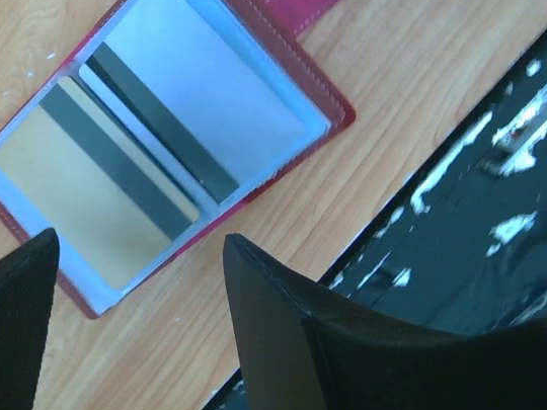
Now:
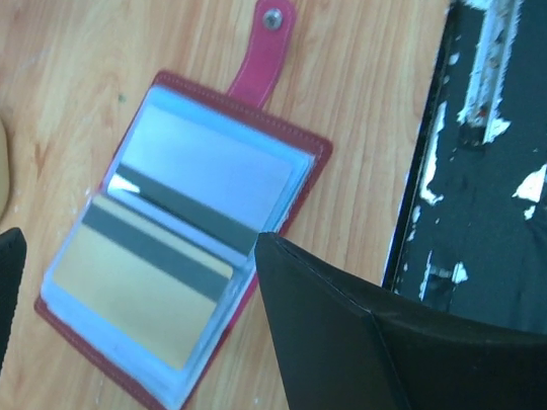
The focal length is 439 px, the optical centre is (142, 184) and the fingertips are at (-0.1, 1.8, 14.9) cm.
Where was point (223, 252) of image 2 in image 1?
[194, 192]
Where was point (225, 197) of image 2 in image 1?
[217, 135]
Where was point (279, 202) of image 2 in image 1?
[271, 160]
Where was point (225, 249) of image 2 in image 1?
[197, 189]
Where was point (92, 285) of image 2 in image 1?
[37, 179]
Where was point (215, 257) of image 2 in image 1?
[184, 195]
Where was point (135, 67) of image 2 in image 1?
out of view
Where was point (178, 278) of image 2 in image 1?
[138, 204]
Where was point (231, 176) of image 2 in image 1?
[231, 112]
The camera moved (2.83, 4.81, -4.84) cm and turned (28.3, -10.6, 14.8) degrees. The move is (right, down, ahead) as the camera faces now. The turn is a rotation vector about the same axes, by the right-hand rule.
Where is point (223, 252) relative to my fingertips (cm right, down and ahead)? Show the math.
Same point in image 1: (194, 192)
Lens distortion: small
With the camera's turn undone = (194, 192) rotated by (-28.3, 10.6, -14.8) degrees = (326, 405)
Disparity in y = 405 - 252 = 153 px
Pixels from centre = 405 - 184 = 221 px
Depth = (focal length * move down - pixels from centre * move ahead) / disparity = (439 * 4.81 - 221 * (-4.84)) / 153 = (2111.59 - (-1069.64)) / 153 = 3181.23 / 153 = 20.8 cm
Right of the camera = (x - centre x) * depth / focal length = (223 - 142) * 20.8 / 439 = 3.8 cm
Down from the camera = (y - centre y) * depth / focal length = (252 - 184) * 20.8 / 439 = 3.2 cm
From the fingertips = (right, down, depth) - fingertips = (3.8, 3.2, 20.8) - (-0.1, 1.8, 14.9) = (3.9, 1.4, 5.9) cm
Between the fingers? no
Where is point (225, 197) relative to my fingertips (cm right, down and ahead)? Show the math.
Same point in image 1: (217, 135)
Lens distortion: small
With the camera's turn undone = (217, 135) rotated by (-28.3, 10.6, -14.8) degrees = (326, 330)
Disparity in y = 330 - 197 = 133 px
Pixels from centre = 330 - 184 = 146 px
Depth = (focal length * move down - pixels from centre * move ahead) / disparity = (439 * 4.81 - 146 * (-4.84)) / 133 = (2111.59 - (-706.64)) / 133 = 2818.23 / 133 = 21.2 cm
Right of the camera = (x - centre x) * depth / focal length = (225 - 142) * 21.2 / 439 = 4.0 cm
Down from the camera = (y - centre y) * depth / focal length = (197 - 184) * 21.2 / 439 = 0.6 cm
From the fingertips = (right, down, depth) - fingertips = (4.0, 0.6, 21.2) - (-0.1, 1.8, 14.9) = (4.1, -1.2, 6.3) cm
Between the fingers? no
